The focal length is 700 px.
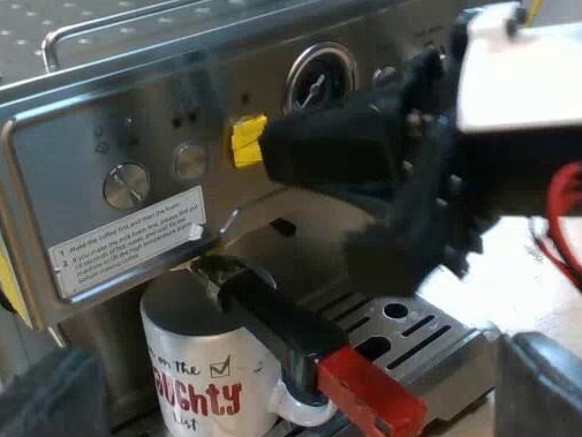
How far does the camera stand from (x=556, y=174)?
23.4 centimetres

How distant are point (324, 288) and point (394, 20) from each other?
0.274 metres

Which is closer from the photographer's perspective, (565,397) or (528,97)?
(565,397)

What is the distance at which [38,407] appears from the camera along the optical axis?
0.093 metres

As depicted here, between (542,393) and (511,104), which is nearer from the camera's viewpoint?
(542,393)

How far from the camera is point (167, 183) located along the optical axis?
0.287 meters

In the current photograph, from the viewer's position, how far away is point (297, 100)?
0.319 metres

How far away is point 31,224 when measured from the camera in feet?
0.830

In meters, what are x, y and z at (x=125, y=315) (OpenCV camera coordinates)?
(-0.105, 0.061, 0.439)

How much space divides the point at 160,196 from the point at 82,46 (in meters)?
0.066

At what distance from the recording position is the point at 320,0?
0.307 metres

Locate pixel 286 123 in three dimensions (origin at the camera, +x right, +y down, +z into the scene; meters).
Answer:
(-0.002, -0.039, 0.287)

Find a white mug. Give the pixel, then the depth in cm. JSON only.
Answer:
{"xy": [194, 375], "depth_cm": 39.5}

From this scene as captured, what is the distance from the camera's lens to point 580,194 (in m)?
0.235

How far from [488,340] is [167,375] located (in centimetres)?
24.0

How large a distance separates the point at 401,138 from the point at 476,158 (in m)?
0.029

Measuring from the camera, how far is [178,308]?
0.402 m

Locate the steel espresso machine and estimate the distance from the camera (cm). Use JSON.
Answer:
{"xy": [78, 92], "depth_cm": 24.6}

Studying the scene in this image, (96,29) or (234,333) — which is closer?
(96,29)
